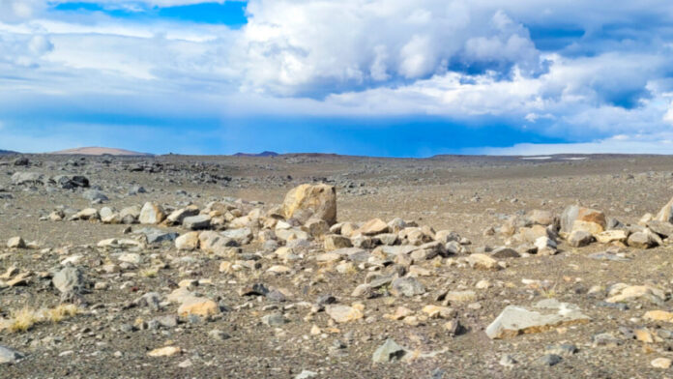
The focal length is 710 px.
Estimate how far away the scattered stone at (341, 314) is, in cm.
662.1
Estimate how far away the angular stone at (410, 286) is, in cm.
740.2
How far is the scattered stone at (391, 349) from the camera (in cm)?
544.9
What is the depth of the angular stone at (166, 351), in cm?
569.9
